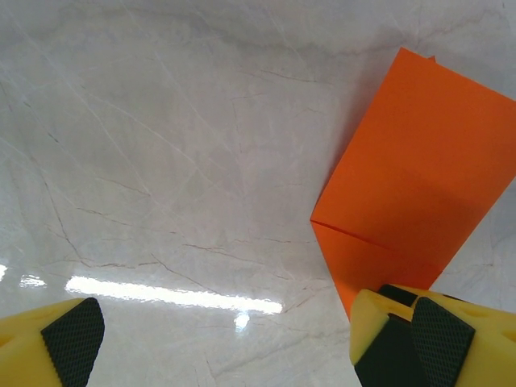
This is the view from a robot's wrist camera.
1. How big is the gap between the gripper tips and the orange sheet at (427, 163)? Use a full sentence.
Distance from the claw tips to the orange sheet at (427, 163) is estimated at 150 mm.
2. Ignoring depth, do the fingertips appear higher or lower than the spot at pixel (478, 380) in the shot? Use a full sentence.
The fingertips are higher in the shot.
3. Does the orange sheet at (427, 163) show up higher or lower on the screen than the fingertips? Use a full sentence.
In the picture, the orange sheet at (427, 163) appears higher than the fingertips.
